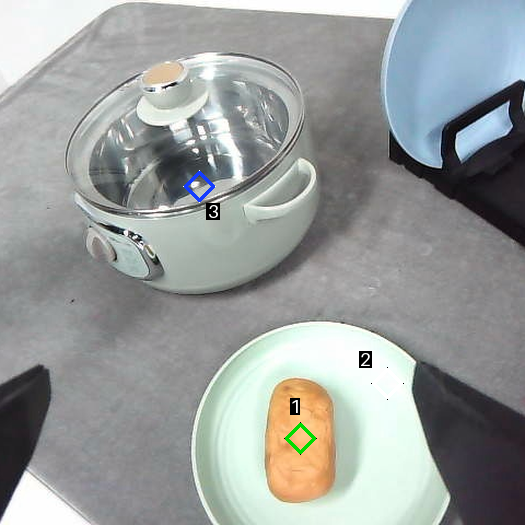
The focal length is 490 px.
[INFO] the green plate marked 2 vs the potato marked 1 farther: the green plate
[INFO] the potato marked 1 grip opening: 50 millimetres
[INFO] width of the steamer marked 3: 227 millimetres
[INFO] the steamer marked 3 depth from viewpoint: 593 millimetres
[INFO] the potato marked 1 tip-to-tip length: 87 millimetres
